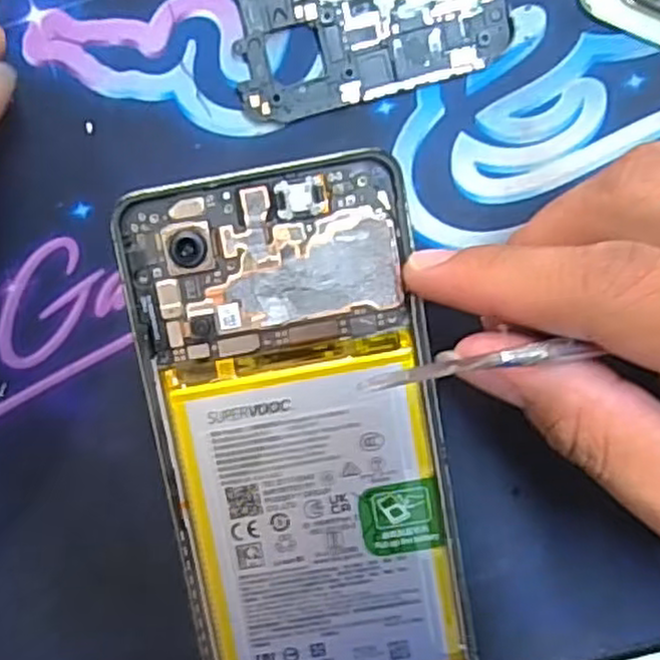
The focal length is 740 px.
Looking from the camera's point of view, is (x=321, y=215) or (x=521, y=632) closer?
(x=321, y=215)

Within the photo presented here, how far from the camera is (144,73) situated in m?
0.186

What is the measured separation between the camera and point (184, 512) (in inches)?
7.71

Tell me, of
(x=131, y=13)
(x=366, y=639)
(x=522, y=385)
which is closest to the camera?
(x=522, y=385)

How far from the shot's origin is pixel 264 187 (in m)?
0.185

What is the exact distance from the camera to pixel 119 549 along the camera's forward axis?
0.665 ft

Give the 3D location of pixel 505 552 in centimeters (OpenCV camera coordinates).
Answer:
(4.9, 6.3, 21.2)

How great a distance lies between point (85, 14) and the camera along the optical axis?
18.3 cm

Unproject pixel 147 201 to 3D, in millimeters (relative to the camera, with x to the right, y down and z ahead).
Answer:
(-47, -33, 185)

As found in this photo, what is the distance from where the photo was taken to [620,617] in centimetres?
21.2

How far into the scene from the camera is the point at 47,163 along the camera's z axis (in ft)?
0.615

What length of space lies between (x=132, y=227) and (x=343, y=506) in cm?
9.2

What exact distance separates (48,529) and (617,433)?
0.150 m

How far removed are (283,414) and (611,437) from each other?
8.0 cm

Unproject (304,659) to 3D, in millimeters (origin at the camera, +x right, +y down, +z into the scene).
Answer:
(-7, 91, 204)

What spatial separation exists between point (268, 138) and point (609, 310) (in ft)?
0.311

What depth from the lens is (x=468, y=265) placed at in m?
0.167

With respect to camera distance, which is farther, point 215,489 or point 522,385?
point 215,489

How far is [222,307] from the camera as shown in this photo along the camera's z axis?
0.189m

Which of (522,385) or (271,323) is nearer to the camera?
(522,385)

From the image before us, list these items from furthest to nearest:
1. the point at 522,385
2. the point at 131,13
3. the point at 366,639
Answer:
1. the point at 366,639
2. the point at 131,13
3. the point at 522,385

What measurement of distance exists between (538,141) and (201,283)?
0.094 m

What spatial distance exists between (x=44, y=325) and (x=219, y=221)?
5.6cm
